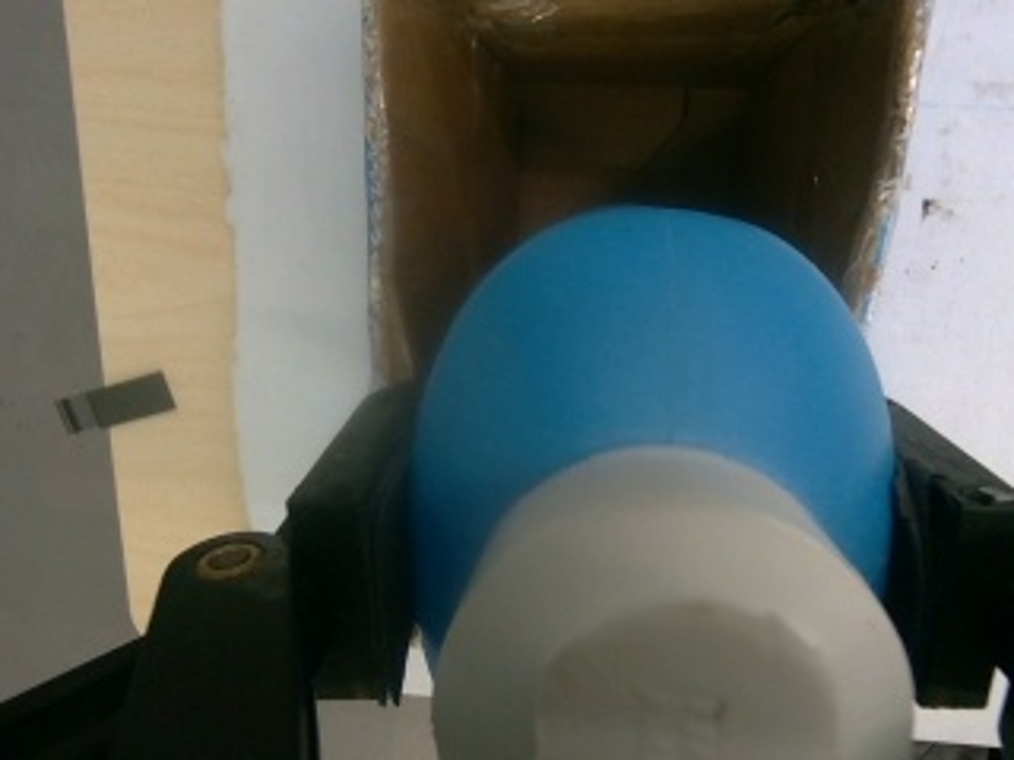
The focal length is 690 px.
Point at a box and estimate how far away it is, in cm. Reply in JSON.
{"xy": [562, 106], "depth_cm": 28.4}
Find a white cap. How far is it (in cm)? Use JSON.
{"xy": [670, 631], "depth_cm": 5.1}
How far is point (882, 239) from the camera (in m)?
0.13
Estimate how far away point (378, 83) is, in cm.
13.5
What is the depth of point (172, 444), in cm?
35.7
